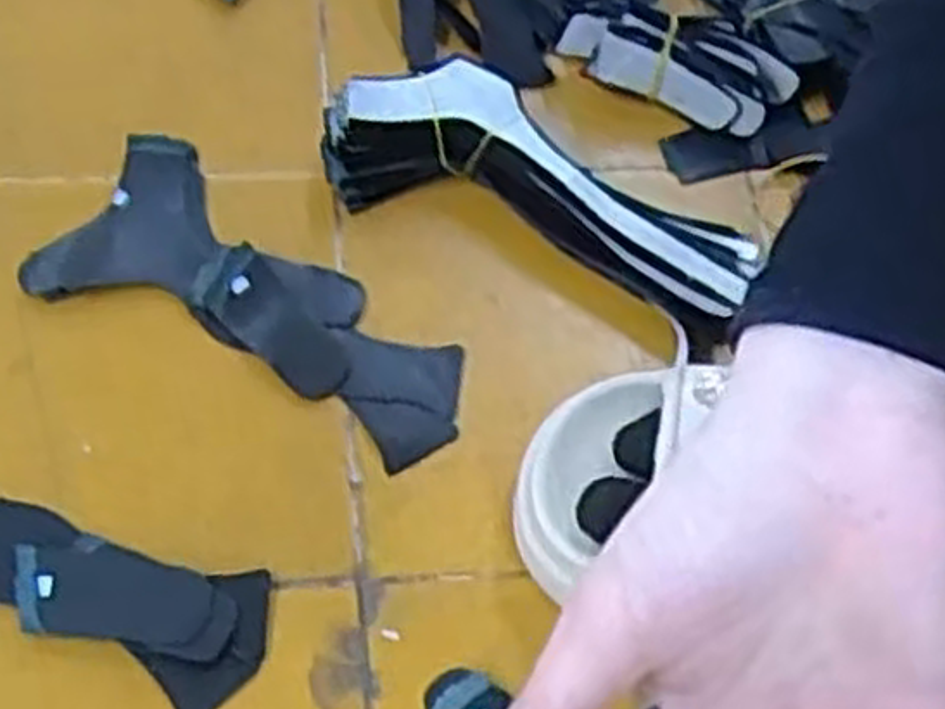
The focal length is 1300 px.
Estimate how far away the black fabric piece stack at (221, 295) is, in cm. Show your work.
Opposite edges: (49, 244), (454, 442)
Real size ≈ 19.8 cm
Apparent size = sqrt((454 - 49)^2 + (442 - 244)^2) = 451 px
Depth = focal length * real size / apparent size = 1300 * 19.8 / 451 = 57.1 cm
